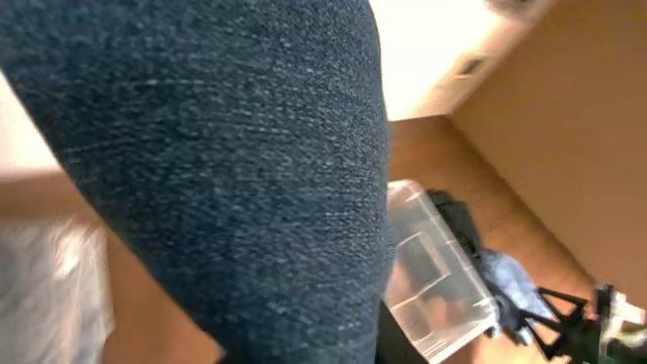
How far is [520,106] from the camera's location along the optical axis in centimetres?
100.0

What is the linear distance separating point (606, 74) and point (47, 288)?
1220mm

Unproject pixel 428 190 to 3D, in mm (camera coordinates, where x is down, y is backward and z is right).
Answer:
(18, -863, 269)

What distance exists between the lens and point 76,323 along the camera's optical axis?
1.302ft

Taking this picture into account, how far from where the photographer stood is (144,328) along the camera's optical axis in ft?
1.39

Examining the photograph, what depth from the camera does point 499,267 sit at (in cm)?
72.3

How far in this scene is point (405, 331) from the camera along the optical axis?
57.9 centimetres

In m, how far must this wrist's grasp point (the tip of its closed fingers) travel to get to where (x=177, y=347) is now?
0.42

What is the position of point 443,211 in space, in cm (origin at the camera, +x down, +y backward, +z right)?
(6.7, -78.1, 28.0)

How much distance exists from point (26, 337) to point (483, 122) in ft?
3.95

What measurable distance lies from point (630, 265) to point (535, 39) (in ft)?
2.22

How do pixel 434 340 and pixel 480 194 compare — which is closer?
pixel 434 340

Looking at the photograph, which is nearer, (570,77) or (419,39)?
(419,39)

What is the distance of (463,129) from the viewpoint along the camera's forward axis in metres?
1.16

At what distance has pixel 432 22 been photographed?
0.68 m

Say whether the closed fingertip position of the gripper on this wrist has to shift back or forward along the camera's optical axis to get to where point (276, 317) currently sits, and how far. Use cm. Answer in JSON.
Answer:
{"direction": "back", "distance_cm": 3.2}

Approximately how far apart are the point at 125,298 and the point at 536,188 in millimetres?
1119

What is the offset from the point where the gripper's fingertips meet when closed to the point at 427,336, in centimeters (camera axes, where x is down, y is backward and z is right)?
(23.3, -47.6, 17.8)

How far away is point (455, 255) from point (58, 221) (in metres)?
0.62

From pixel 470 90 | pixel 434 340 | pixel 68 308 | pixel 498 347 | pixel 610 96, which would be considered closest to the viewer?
pixel 68 308

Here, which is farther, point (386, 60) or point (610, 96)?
point (610, 96)

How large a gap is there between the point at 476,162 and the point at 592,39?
424 millimetres

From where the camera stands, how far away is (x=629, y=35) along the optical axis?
0.78 metres

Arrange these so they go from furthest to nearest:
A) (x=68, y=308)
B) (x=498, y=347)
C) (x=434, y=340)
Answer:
(x=498, y=347) > (x=434, y=340) > (x=68, y=308)

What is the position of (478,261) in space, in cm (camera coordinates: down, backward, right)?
(17.5, -73.3, 34.3)

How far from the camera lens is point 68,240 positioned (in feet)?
1.46

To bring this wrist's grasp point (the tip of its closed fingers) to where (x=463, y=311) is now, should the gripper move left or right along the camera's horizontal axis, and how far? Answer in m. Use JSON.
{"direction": "right", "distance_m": 0.236}
